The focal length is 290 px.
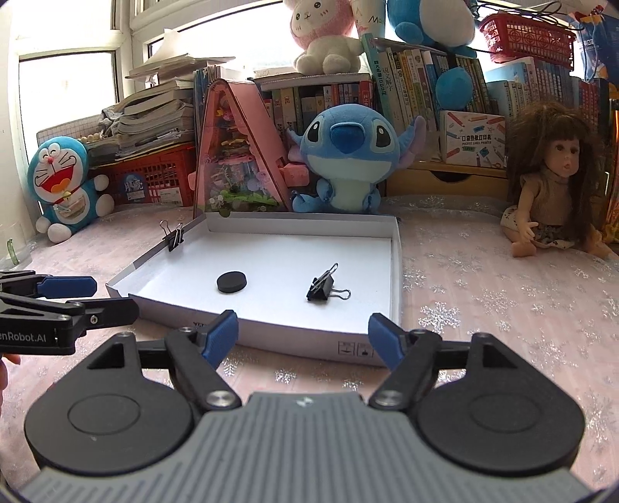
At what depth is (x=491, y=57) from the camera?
1.384 ft

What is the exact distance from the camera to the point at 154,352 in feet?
0.257

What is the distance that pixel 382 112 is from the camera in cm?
46.7

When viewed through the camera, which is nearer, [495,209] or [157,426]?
[157,426]

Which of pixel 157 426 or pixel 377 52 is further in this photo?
pixel 377 52

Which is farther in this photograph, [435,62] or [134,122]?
[134,122]

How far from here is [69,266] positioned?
14.71 inches

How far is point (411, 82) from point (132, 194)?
2.180ft

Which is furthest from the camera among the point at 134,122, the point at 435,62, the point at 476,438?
the point at 134,122

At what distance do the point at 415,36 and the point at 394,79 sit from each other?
9.7 centimetres

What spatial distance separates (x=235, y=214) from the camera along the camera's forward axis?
437 mm

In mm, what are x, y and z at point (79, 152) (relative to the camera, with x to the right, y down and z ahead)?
(-518, -216, 481)

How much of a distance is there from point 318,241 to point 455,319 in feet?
0.695

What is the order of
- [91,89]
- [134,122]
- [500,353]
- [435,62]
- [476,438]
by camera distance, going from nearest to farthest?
[476,438] → [500,353] → [435,62] → [134,122] → [91,89]

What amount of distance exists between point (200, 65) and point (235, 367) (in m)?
0.591

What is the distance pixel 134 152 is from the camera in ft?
1.718

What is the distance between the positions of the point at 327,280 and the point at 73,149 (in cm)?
62.8

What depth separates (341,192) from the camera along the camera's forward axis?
0.399 metres

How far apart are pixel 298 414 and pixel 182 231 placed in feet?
1.244

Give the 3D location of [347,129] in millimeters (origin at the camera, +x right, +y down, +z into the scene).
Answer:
(54, -154, 356)

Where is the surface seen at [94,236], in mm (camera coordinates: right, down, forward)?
(-444, -22, 485)

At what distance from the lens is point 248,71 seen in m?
0.601

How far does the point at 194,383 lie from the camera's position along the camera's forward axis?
61 millimetres
